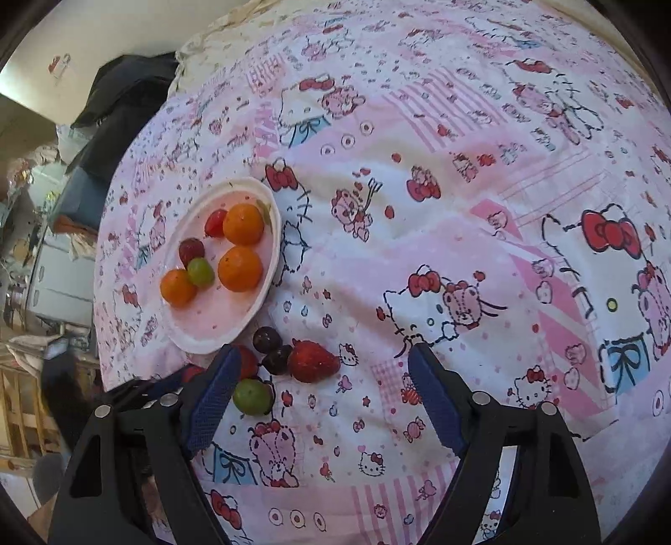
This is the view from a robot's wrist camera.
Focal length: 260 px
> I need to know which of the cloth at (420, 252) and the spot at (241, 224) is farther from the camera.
spot at (241, 224)
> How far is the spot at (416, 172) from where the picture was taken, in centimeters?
18.4
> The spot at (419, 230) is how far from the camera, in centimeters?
17.8
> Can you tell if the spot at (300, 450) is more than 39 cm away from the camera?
nope
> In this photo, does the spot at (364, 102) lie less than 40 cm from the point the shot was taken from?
yep
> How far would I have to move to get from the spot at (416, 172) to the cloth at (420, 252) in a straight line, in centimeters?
6.8
